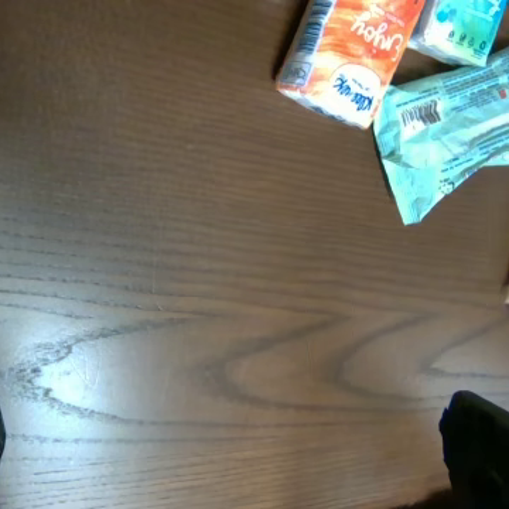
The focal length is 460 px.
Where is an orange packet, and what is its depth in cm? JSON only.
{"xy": [348, 47], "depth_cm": 21.9}
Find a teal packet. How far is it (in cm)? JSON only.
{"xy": [458, 122], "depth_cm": 26.4}
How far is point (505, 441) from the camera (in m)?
0.07
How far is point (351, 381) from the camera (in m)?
0.35
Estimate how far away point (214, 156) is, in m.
0.24
